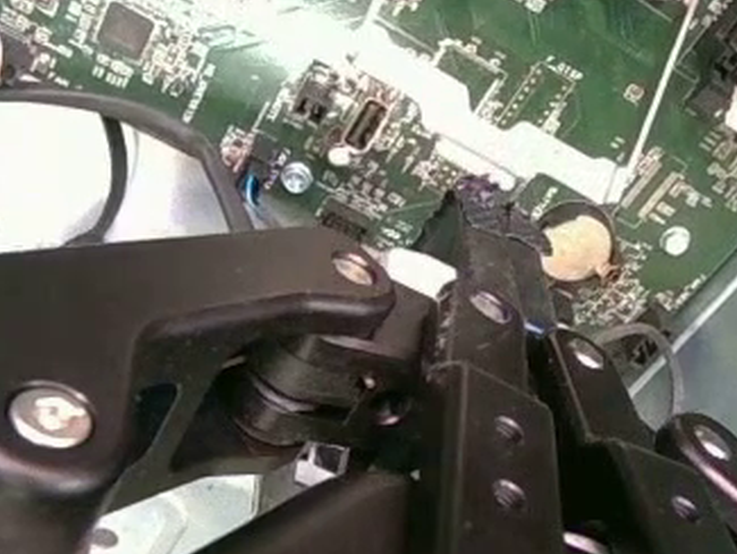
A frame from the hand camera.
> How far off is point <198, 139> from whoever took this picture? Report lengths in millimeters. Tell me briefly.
Its depth is about 214 mm.
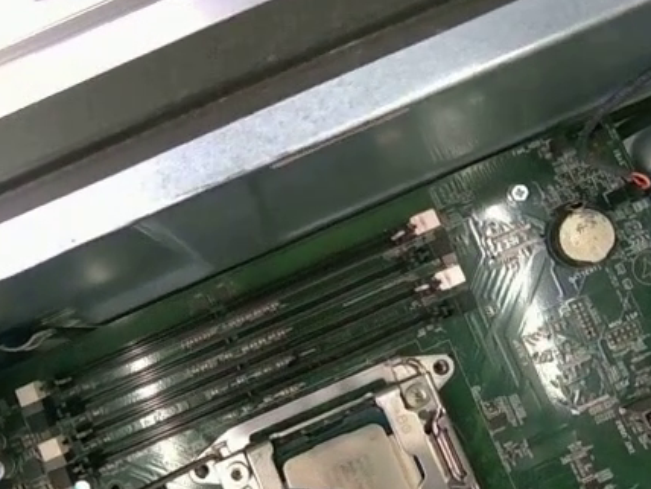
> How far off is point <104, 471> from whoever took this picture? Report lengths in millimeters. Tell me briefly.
Its depth is about 208 mm.
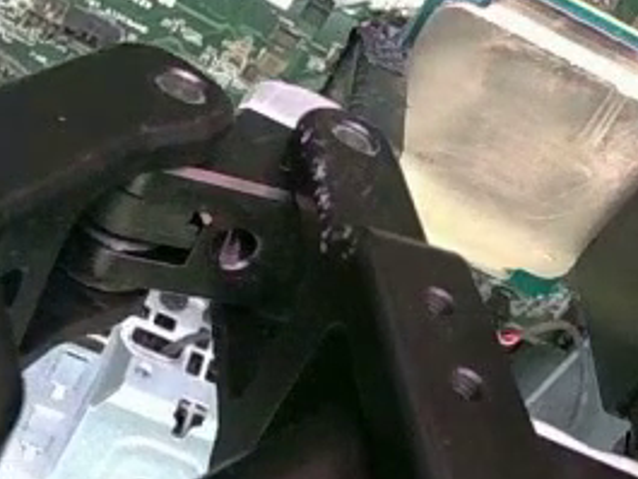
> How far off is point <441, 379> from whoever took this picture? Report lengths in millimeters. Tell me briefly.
Its depth is about 77 mm.
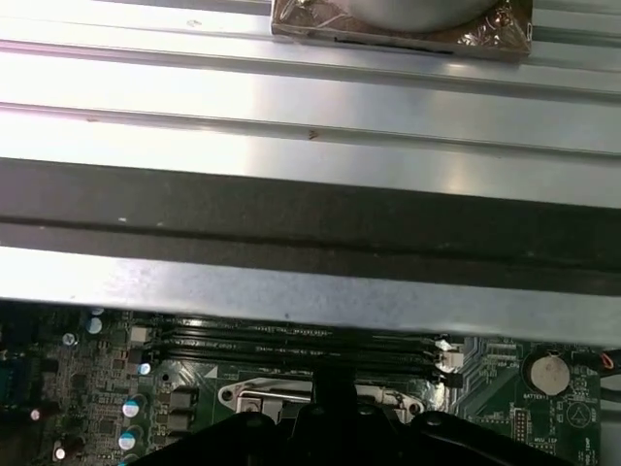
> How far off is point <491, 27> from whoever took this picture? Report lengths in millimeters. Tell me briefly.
Its depth is about 233 mm.
